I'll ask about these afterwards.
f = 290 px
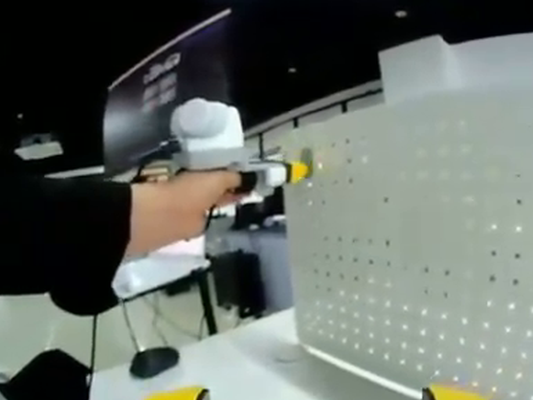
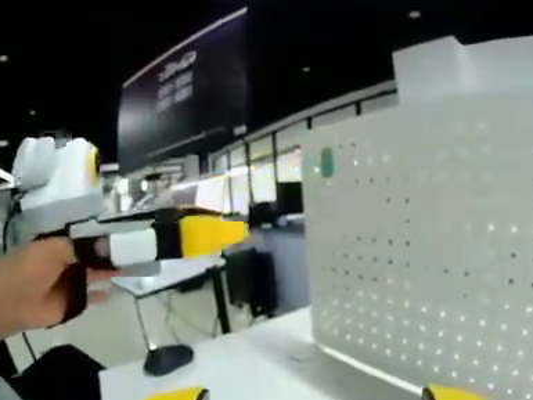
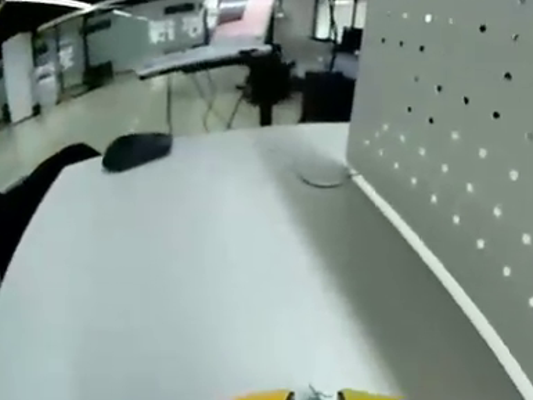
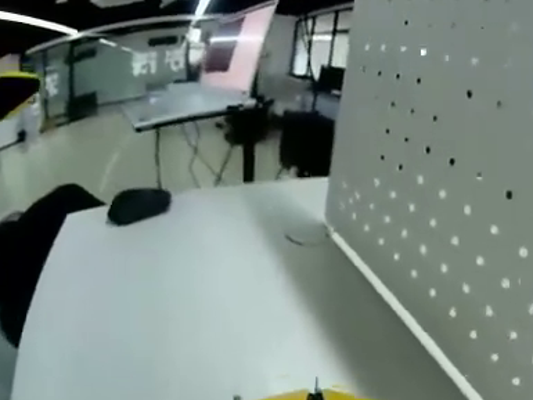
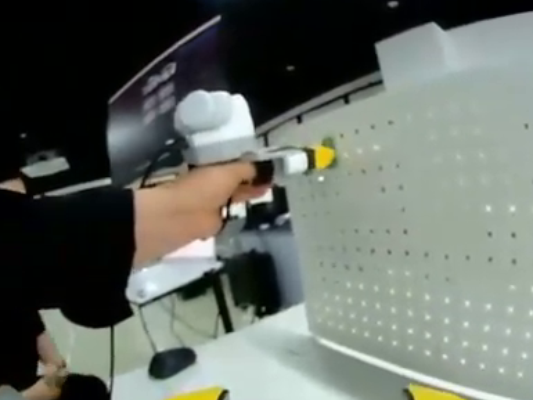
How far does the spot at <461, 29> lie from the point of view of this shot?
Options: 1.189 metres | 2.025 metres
2.025 metres

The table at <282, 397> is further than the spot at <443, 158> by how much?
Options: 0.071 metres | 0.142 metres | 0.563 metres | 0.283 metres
0.071 metres

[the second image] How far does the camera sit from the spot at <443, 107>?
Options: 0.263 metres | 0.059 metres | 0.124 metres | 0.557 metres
0.263 metres

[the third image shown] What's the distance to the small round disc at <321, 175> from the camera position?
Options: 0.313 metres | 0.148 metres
0.313 metres

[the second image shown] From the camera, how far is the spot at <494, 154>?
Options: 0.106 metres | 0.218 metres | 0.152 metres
0.218 metres

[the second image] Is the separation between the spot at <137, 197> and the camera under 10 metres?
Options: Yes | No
Yes

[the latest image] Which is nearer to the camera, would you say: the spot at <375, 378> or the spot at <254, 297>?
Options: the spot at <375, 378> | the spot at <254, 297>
the spot at <375, 378>

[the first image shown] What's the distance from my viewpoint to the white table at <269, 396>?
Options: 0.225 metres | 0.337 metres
0.337 metres

